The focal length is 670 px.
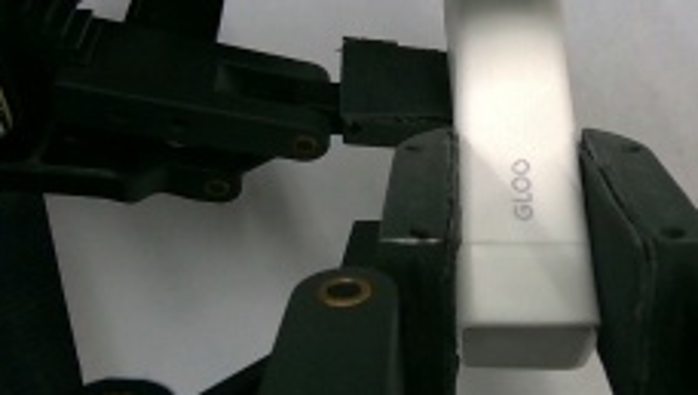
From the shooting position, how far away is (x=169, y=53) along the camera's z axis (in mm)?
135

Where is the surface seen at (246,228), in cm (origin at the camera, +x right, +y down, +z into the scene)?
(-2.7, 0.8, 19.4)

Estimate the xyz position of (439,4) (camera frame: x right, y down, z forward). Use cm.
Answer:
(2.9, -6.3, 21.1)

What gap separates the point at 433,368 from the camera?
72mm

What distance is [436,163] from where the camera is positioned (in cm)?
8.0

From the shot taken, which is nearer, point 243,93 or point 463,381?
point 243,93

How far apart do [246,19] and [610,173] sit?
0.173 metres

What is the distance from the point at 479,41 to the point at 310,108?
5.3 cm

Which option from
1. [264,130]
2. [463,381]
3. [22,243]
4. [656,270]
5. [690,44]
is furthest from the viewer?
[22,243]

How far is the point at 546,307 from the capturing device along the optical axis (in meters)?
0.073

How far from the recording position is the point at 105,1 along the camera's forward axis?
24.3cm

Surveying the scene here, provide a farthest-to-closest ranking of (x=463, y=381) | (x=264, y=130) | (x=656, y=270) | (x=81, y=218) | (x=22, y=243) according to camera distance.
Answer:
(x=22, y=243) → (x=81, y=218) → (x=463, y=381) → (x=264, y=130) → (x=656, y=270)

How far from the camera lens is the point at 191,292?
0.190 metres

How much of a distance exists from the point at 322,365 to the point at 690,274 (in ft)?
0.121

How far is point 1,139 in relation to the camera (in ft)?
0.421

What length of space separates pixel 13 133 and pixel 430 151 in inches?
3.30

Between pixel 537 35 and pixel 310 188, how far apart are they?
0.374ft

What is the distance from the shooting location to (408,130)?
117 mm

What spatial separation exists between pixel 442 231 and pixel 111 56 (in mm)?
88

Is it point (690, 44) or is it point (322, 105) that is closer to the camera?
point (322, 105)

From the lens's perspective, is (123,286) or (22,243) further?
(22,243)

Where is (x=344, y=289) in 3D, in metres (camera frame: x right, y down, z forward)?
(0.000, 0.009, 0.069)

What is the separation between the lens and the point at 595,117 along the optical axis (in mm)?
182
